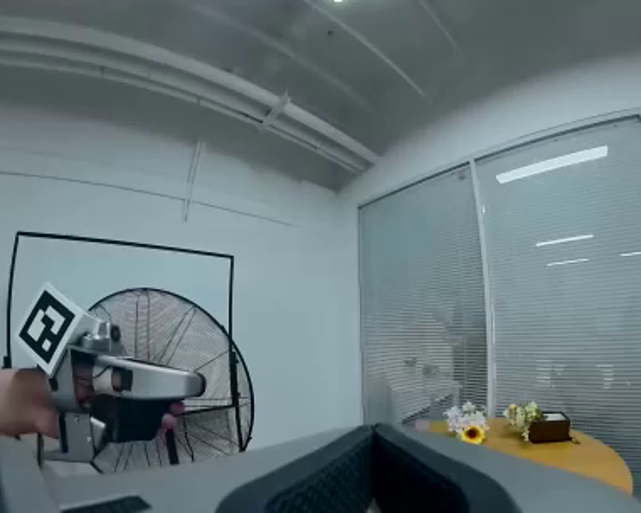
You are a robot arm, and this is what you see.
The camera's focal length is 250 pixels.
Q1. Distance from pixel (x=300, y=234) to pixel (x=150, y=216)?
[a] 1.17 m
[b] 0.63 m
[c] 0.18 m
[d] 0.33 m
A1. a

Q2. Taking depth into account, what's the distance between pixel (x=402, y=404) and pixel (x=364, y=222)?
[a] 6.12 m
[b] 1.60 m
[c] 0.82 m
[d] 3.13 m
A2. b

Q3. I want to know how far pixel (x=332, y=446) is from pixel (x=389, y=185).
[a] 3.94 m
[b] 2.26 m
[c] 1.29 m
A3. b

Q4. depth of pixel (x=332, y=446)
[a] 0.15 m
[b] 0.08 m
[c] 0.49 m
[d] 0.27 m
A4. b

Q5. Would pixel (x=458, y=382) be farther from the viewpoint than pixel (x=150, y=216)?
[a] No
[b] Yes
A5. a

